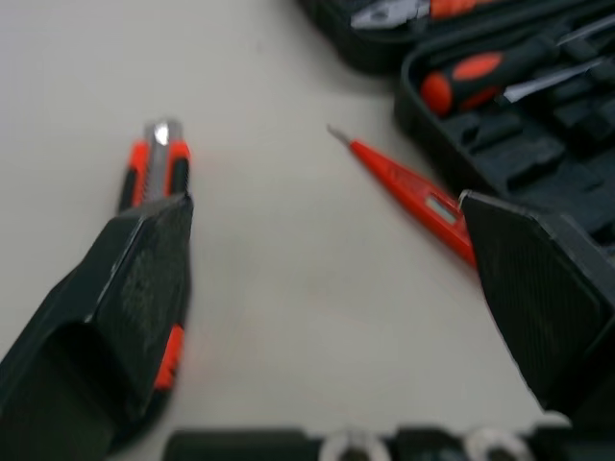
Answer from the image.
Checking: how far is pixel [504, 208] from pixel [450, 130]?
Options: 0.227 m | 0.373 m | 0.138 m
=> 0.138 m
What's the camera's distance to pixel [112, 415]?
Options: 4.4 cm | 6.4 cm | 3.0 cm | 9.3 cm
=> 6.4 cm
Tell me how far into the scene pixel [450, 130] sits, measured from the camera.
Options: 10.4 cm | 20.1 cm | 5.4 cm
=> 20.1 cm
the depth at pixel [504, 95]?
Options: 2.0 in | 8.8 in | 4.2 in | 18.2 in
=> 8.8 in
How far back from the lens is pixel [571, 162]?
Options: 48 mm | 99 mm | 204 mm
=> 204 mm
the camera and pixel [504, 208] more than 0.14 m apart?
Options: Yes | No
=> No
